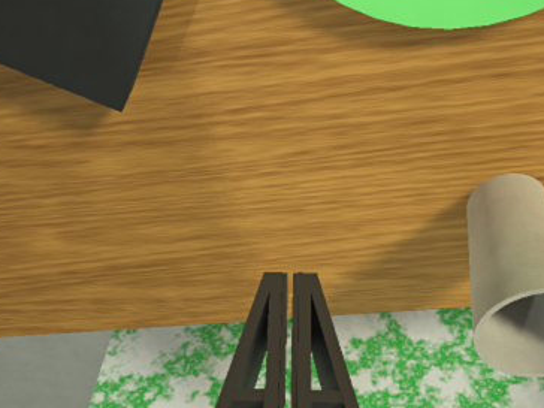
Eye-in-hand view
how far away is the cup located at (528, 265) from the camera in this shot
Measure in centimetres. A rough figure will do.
32
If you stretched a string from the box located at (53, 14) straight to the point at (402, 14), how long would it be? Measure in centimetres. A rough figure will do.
16
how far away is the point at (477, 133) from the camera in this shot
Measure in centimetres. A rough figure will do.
37
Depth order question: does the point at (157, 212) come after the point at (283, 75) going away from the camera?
yep
